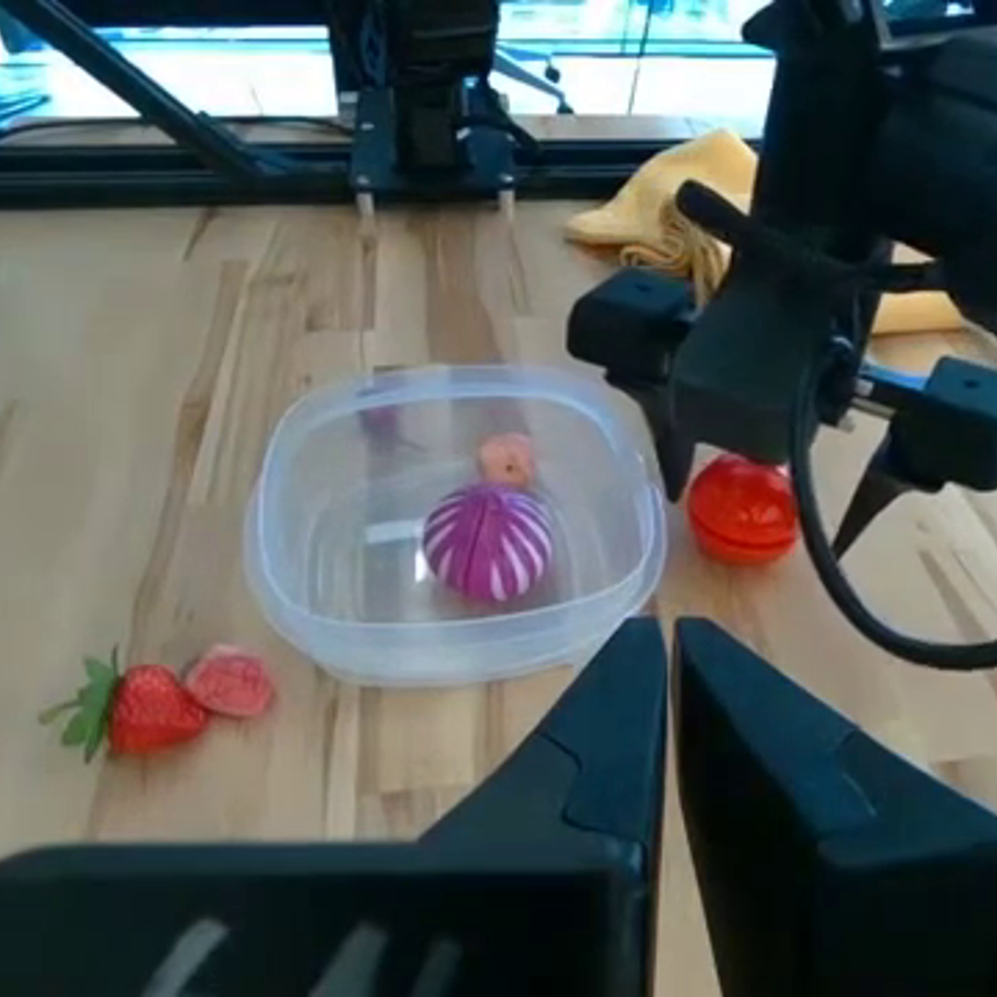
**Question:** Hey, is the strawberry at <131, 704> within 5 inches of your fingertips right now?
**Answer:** No.

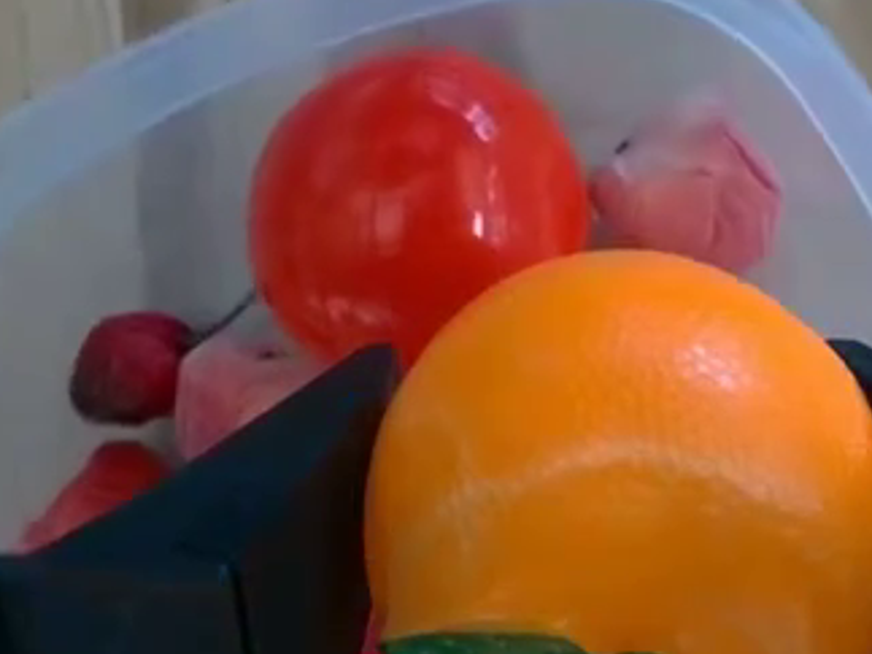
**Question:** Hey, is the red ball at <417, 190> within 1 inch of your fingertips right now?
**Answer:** No.

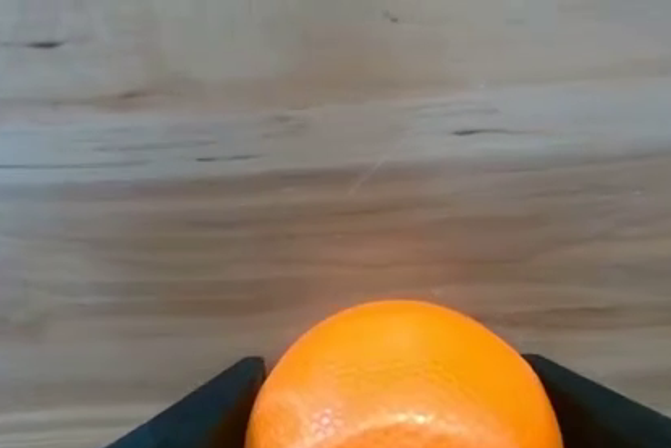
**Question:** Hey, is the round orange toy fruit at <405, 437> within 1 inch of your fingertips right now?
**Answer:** No.

